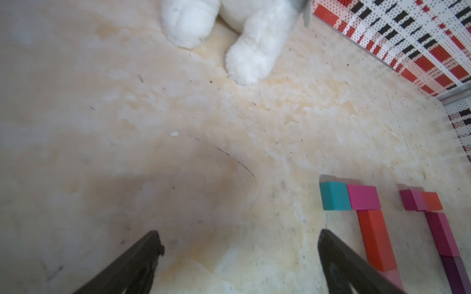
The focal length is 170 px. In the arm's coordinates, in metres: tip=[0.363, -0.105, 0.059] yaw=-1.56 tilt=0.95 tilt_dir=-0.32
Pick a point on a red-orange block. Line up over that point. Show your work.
Red-orange block: at (380, 253)
Where the gripper would land: (213, 233)
Offset right in the picture ≈ 0.195 m
Offset up in the picture ≈ -0.023 m
Picture right, in the arm's axes = (cos(yaw), sin(yaw)) = (cos(-1.56), sin(-1.56)) = (0.011, -1.000)
Picture up, in the arm's axes = (-sin(yaw), cos(yaw)) = (1.000, 0.011)
Move = offset right × picture right + offset up × picture up = 0.195 × (0.011, -1.000) + (-0.023) × (1.000, 0.011) = (-0.021, -0.195) m
Target = tip + move = (0.363, -0.105) + (-0.021, -0.195) = (0.342, -0.300) m
Length of the move = √((-0.021)² + (-0.195)²) = 0.196 m
Lined up already (within 0.02 m)? 0.196 ≥ 0.02, so no
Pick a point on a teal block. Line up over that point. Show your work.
Teal block: at (334, 191)
Where the gripper would land: (213, 233)
Offset right in the picture ≈ 0.135 m
Offset up in the picture ≈ 0.039 m
Picture right, in the arm's axes = (cos(yaw), sin(yaw)) = (cos(-1.56), sin(-1.56)) = (0.011, -1.000)
Picture up, in the arm's axes = (-sin(yaw), cos(yaw)) = (1.000, 0.011)
Move = offset right × picture right + offset up × picture up = 0.135 × (0.011, -1.000) + 0.039 × (1.000, 0.011) = (0.040, -0.135) m
Target = tip + move = (0.363, -0.105) + (0.040, -0.135) = (0.403, -0.240) m
Length of the move = √(0.040² + (-0.135)²) = 0.141 m
Lined up already (within 0.02 m)? 0.141 ≥ 0.02, so no
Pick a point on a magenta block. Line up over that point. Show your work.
Magenta block: at (362, 194)
Where the gripper would land: (213, 233)
Offset right in the picture ≈ 0.185 m
Offset up in the picture ≈ 0.038 m
Picture right, in the arm's axes = (cos(yaw), sin(yaw)) = (cos(-1.56), sin(-1.56)) = (0.011, -1.000)
Picture up, in the arm's axes = (-sin(yaw), cos(yaw)) = (1.000, 0.011)
Move = offset right × picture right + offset up × picture up = 0.185 × (0.011, -1.000) + 0.038 × (1.000, 0.011) = (0.040, -0.185) m
Target = tip + move = (0.363, -0.105) + (0.040, -0.185) = (0.403, -0.290) m
Length of the move = √(0.040² + (-0.185)²) = 0.189 m
Lined up already (within 0.02 m)? 0.189 ≥ 0.02, so no
